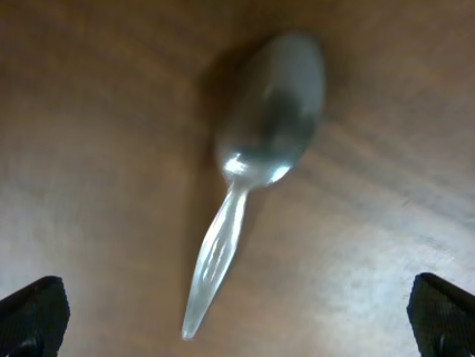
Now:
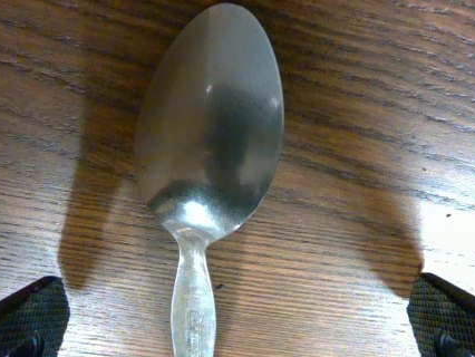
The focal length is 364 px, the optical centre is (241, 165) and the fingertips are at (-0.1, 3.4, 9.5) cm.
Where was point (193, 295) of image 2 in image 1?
[227, 226]
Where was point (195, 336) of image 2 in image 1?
[215, 260]
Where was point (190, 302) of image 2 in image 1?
[222, 233]
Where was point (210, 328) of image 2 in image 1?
[228, 255]
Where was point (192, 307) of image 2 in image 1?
[222, 237]
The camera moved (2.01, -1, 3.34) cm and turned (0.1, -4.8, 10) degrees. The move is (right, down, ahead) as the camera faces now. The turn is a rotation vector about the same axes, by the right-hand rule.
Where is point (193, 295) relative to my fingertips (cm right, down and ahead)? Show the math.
Same point in image 1: (227, 226)
Lens distortion: small
Without the rotation = (227, 226) rotated by (-0.1, 4.8, -10) degrees = (268, 226)
Disparity in x = 268 - 193 = 75 px
Pixels from centre = 268 - 241 = 27 px
Depth = (focal length * move right - pixels from centre * move ahead) / disparity = (364 * 2.01 - 27 * 3.34) / 75 = (731.64 - 90.18) / 75 = 641.46 / 75 = 8.6 cm
Right of the camera = (x - centre x) * depth / focal length = (193 - 241) * 8.6 / 364 = -1.1 cm
Down from the camera = (y - centre y) * depth / focal length = (295 - 165) * 8.6 / 364 = 3.1 cm
Offset = (right, down, depth) - fingertips = (-1.1, 3.1, 8.6) - (-0.1, 3.4, 9.5) = (-1.0, -0.3, -0.9) cm
Between the fingers? yes
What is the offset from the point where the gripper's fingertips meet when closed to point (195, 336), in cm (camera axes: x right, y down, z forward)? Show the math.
Same point in image 1: (215, 260)
Lens distortion: small
Without the rotation = (215, 260) rotated by (-0.1, 4.8, -10) degrees = (262, 261)
Disparity in y = 261 - 336 = -75 px
Pixels from centre = 261 - 165 = 96 px
Depth = (focal length * move down - pixels from centre * move ahead) / disparity = (364 * (-1) - 96 * 3.34) / (-75) = (-364 - 320.64) / (-75) = -684.64 / (-75) = 9.1 cm
Right of the camera = (x - centre x) * depth / focal length = (195 - 241) * 9.1 / 364 = -1.1 cm
Down from the camera = (y - centre y) * depth / focal length = (336 - 165) * 9.1 / 364 = 4.3 cm
Offset = (right, down, depth) - fingertips = (-1.1, 4.3, 9.1) - (-0.1, 3.4, 9.5) = (-1.0, 0.9, -0.4) cm
Between the fingers? yes
